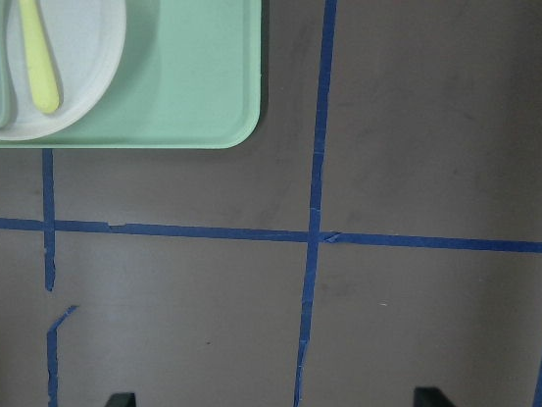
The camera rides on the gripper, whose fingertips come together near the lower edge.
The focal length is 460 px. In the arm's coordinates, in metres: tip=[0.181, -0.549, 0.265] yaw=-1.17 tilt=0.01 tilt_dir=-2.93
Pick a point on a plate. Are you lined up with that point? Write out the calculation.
Plate: at (84, 28)
Spot straight below the gripper: (254, 265)
Offset right in the image ~ -0.140 m
Offset up in the image ~ 0.209 m
Image right, in the arm's axes = (cos(yaw), sin(yaw)) = (cos(-1.17), sin(-1.17)) = (0.390, -0.921)
Image up, in the arm's axes = (-sin(yaw), cos(yaw)) = (0.921, 0.390)
Move = offset right * image right + offset up * image up = -0.140 * (0.390, -0.921) + 0.209 * (0.921, 0.390) = (0.138, 0.210) m
New position = tip + move = (0.181, -0.549) + (0.138, 0.210) = (0.319, -0.339) m
Length of the move = sqrt(0.138**2 + 0.210**2) = 0.251 m
Lined up (within 0.02 m)? 0.251 >= 0.02, so no
